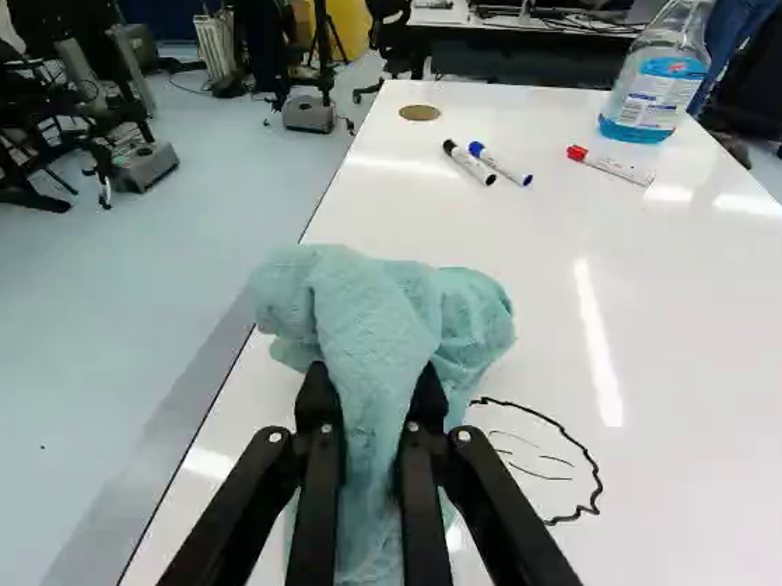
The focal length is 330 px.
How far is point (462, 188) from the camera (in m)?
0.452
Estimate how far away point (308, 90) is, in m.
2.517
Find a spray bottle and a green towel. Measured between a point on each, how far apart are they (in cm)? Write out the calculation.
Spray bottle: pixel (659, 79), depth ~ 47.2 cm
Green towel: pixel (382, 325), depth ~ 14.5 cm
Offset in the image plane ~ 52.9 cm
Depth offset = 47.2 - 14.5 = 32.7 cm
Distance = sqrt(offset in the image plane**2 + depth offset**2) = sqrt(52.9**2 + 32.7**2) = 62.2 cm
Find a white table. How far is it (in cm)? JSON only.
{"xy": [690, 353], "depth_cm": 27.7}
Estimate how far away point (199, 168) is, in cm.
206.9
